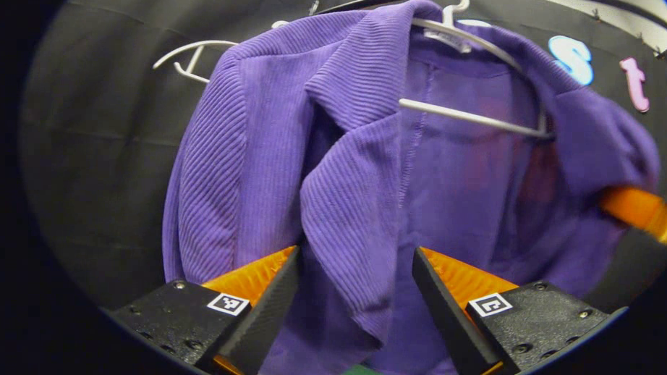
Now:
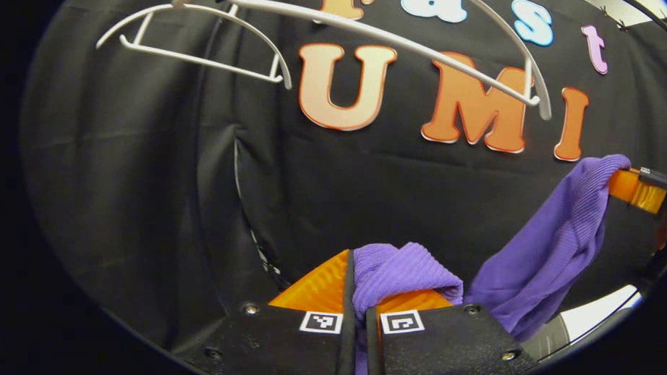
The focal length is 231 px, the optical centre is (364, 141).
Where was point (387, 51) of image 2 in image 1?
hidden
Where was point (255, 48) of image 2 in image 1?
hidden
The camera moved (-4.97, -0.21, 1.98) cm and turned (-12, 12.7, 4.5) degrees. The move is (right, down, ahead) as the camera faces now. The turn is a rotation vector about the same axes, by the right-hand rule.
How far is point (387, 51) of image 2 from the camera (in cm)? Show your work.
Match in image 1: hidden, so can't triangulate
Depth: about 66.6 cm
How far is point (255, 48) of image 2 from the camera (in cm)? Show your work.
Match in image 1: hidden, so can't triangulate
Depth: about 70.4 cm
